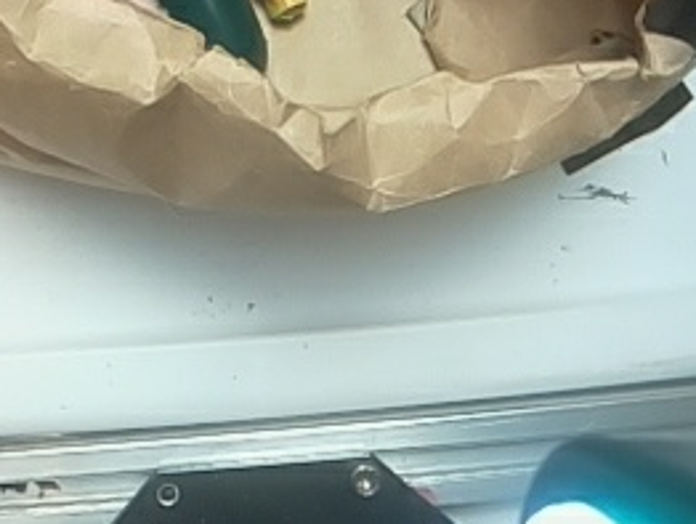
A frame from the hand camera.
the white lid at (235, 288) camera range (centimeters) = 29.0
the spot at pixel (70, 160) distance to camera (centimeters) = 20.3
the spot at pixel (208, 139) camera distance (centimeters) = 17.7
the spot at pixel (208, 347) depth beyond the spot at pixel (349, 176) (centimeters) = 11.3
depth to the spot at pixel (529, 33) (centimeters) = 30.5
the spot at pixel (660, 267) distance from viewpoint (centimeters) = 31.7
